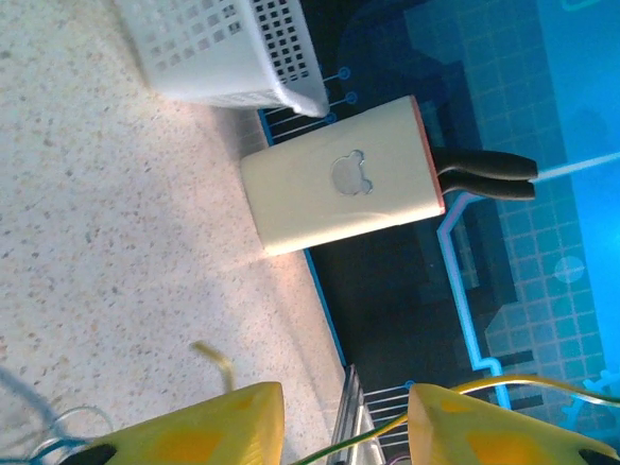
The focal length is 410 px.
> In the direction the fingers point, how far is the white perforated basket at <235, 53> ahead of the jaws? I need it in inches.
9 inches
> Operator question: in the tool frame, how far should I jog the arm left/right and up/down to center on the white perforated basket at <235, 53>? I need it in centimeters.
left: 8 centimeters, up: 7 centimeters
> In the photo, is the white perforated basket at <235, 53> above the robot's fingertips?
yes
